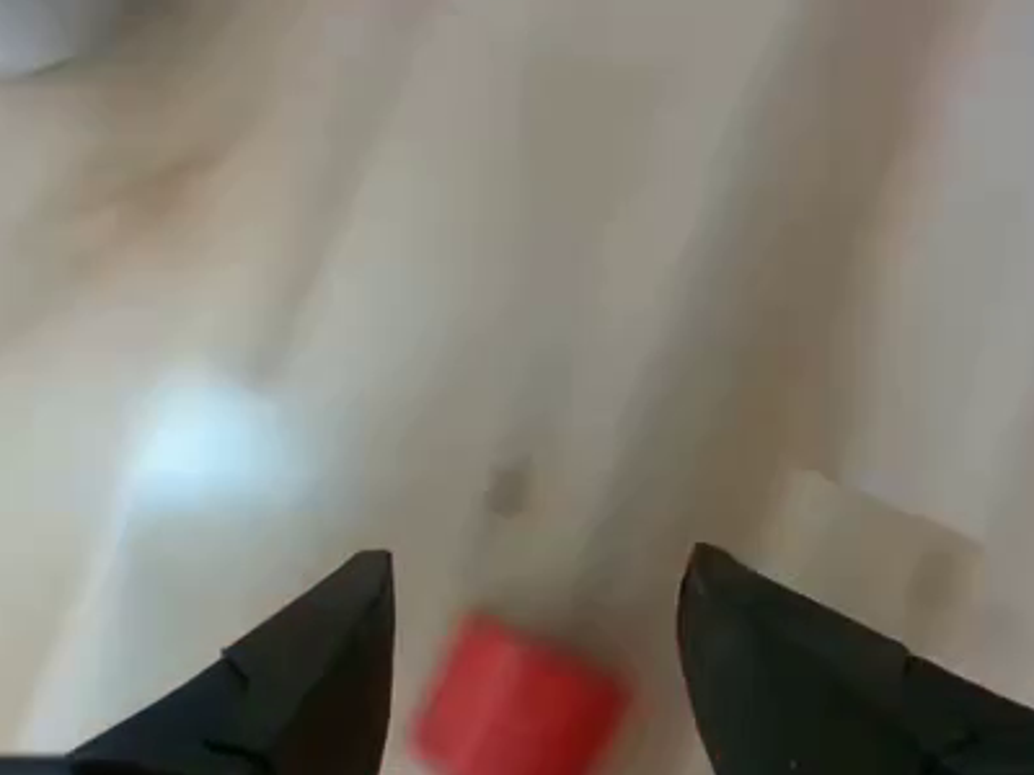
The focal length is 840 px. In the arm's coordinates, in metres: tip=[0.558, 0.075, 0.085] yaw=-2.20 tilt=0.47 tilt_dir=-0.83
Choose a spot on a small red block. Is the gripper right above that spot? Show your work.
Small red block: pixel (526, 709)
Going straight down, the gripper lands at: (473, 575)
Offset right in the picture ~ 0.008 m
Offset up in the picture ~ -0.024 m
Picture right, in the arm's axes = (cos(yaw), sin(yaw)) = (cos(-2.20), sin(-2.20)) = (-0.589, -0.808)
Picture up, in the arm's axes = (-sin(yaw), cos(yaw)) = (0.808, -0.589)
Move = offset right * picture right + offset up * picture up = 0.008 * (-0.589, -0.808) + (-0.024) * (0.808, -0.589) = (-0.024, 0.008) m
Goal = tip + move = (0.558, 0.075) + (-0.024, 0.008) = (0.534, 0.083) m
Distance to move = sqrt((-0.024)**2 + 0.008**2) = 0.025 m
Lined up (within 0.02 m)? 0.025 >= 0.02, so no
